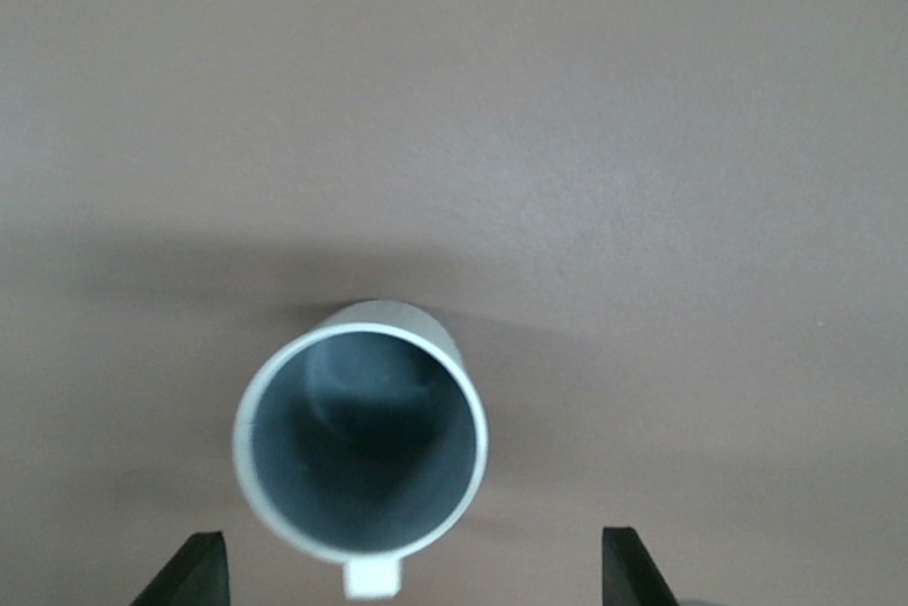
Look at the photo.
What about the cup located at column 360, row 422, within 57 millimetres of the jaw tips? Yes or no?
no
